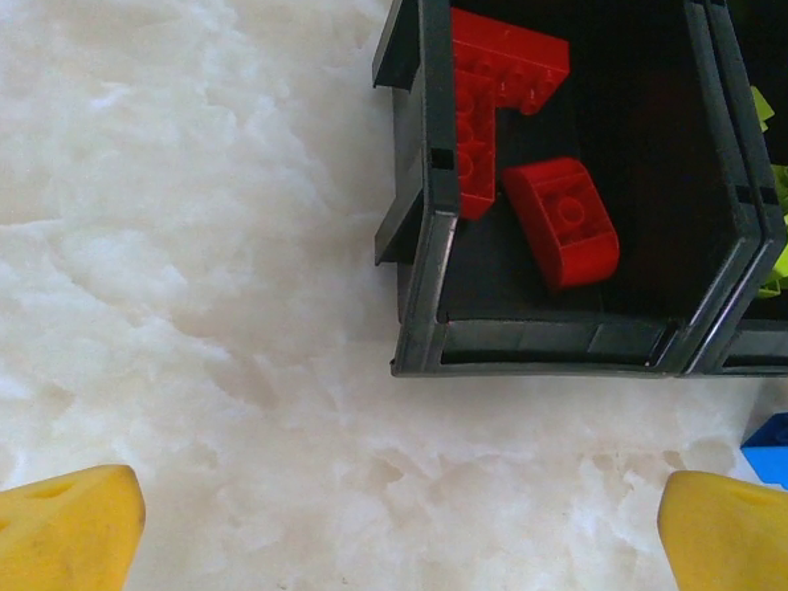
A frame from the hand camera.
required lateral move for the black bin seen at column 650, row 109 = right
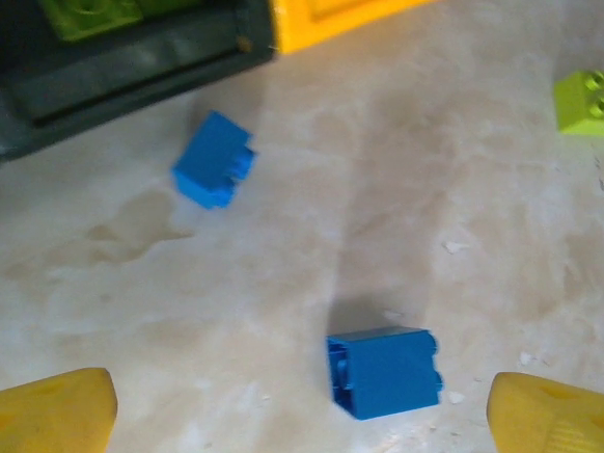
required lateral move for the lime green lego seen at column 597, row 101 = right
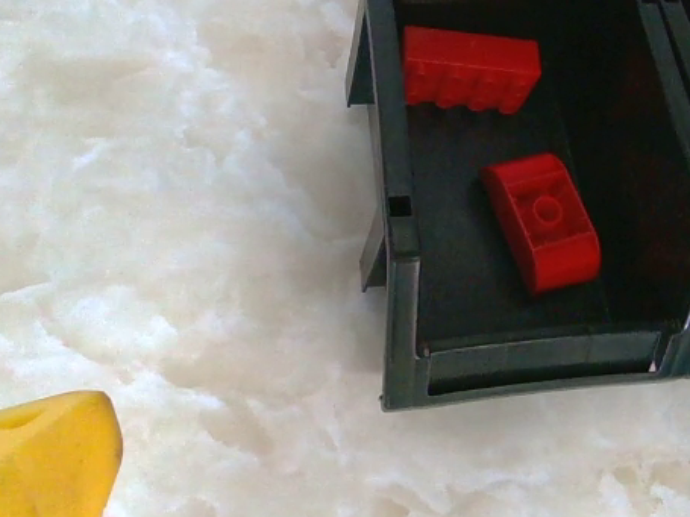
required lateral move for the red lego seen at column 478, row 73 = right
